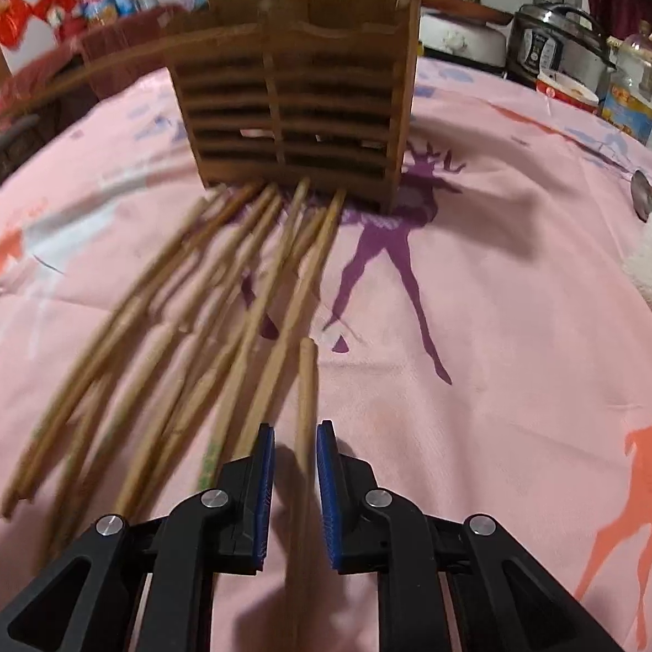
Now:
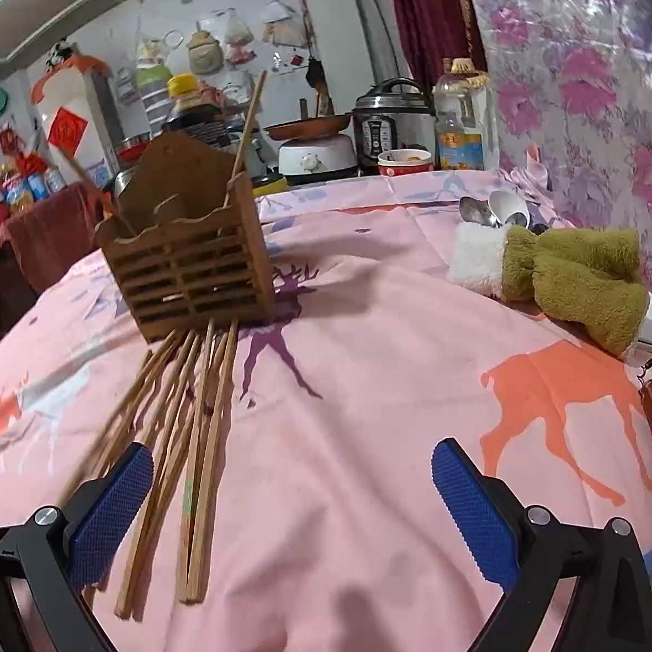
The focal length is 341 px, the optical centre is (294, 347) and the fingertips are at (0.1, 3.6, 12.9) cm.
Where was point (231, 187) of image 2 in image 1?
[402, 7]
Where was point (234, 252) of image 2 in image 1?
[374, 96]
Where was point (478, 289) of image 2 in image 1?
out of view
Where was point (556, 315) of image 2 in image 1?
out of view
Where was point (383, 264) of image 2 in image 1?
[550, 200]
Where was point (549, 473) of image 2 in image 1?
[623, 597]
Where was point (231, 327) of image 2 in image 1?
[334, 201]
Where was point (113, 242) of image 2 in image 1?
[182, 36]
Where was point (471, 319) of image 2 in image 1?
[632, 340]
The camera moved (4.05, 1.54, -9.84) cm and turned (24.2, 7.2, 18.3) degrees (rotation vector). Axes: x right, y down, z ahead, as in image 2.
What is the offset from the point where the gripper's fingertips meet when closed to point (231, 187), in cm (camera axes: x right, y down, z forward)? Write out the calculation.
Match in image 1: (402, 7)
Lens distortion: too large to triangulate
Depth ≈ 24.5 cm
Right of the camera ≈ -5.0 cm
Down from the camera ≈ -12.6 cm
From the fingertips = (right, down, depth) - fingertips = (-5.0, -12.6, 24.5) - (0.1, 3.6, 12.9) = (-5.1, -16.2, 11.6) cm
Between the fingers? no
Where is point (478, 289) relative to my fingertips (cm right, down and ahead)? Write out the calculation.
Match in image 1: out of view, so can't triangulate
Depth ≈ 26.1 cm
Right of the camera ≈ 16.0 cm
Down from the camera ≈ -5.0 cm
From the fingertips = (right, down, depth) - fingertips = (16.0, -5.0, 26.1) - (0.1, 3.6, 12.9) = (15.9, -8.6, 13.2) cm
Between the fingers? no
